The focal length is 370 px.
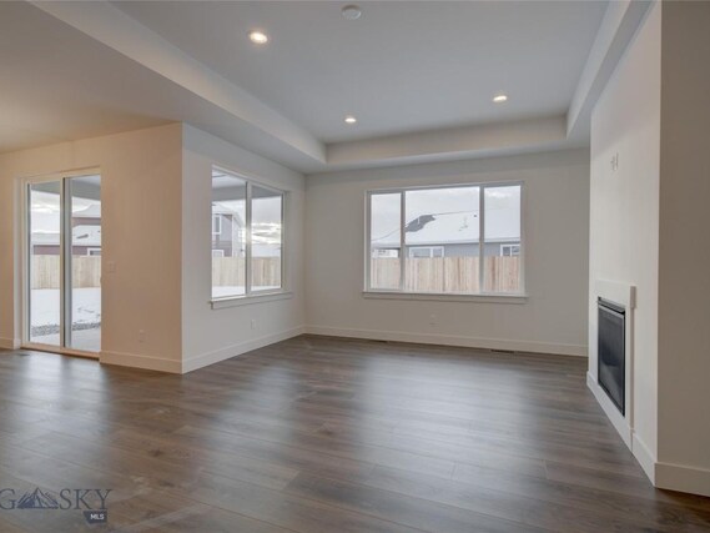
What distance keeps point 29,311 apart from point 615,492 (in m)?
6.82

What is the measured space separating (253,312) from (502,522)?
13.5 feet

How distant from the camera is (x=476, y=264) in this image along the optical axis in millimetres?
5425

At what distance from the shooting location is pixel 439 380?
3.82 m

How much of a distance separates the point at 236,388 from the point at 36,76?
3104 mm

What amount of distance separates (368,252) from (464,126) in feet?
7.72

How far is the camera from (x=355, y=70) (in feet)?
11.4

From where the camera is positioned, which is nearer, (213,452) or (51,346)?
(213,452)

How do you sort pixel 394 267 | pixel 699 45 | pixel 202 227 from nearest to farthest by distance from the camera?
pixel 699 45 < pixel 202 227 < pixel 394 267

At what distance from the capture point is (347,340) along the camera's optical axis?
5912 mm

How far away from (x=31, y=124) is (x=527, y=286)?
20.6 ft

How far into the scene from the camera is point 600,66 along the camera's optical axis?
2825 millimetres

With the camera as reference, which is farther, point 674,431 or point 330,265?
point 330,265

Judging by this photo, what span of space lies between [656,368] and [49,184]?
6.82 metres

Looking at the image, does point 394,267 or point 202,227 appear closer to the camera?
point 202,227

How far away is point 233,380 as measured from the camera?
3.84 metres

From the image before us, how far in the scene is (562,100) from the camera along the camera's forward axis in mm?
4057

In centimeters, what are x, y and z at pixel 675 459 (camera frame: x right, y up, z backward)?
(171, -103, -197)

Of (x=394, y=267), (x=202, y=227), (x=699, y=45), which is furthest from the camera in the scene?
(x=394, y=267)

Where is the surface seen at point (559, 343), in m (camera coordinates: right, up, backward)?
(2.72, -1.03, -4.93)

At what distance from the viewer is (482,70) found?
11.3ft

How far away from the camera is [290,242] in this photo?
610 cm

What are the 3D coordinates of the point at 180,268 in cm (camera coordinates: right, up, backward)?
(-189, -3, -405)
